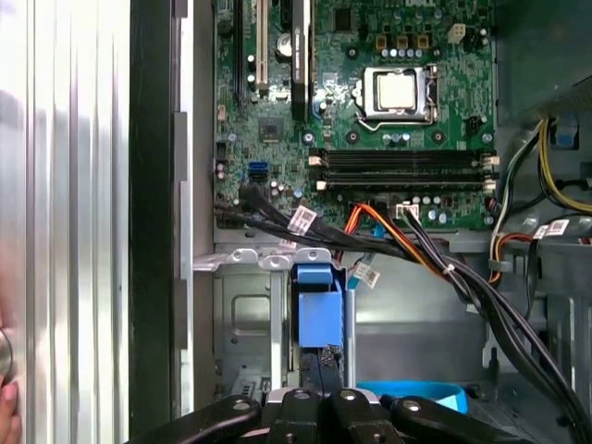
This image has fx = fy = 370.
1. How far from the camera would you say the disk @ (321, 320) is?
177 millimetres
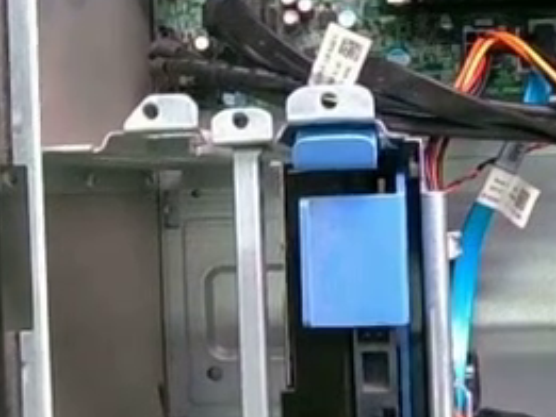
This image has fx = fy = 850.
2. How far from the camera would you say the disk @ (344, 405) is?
171 millimetres
